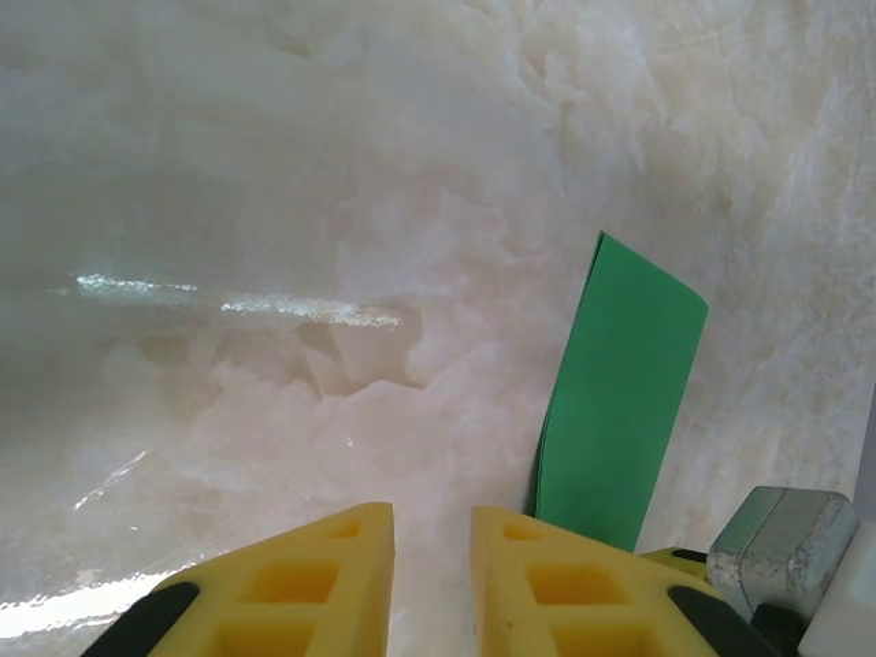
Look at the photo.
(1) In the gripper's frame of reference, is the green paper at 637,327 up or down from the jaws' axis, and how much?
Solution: down: 3.0 centimetres
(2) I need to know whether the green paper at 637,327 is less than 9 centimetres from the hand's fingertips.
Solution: no
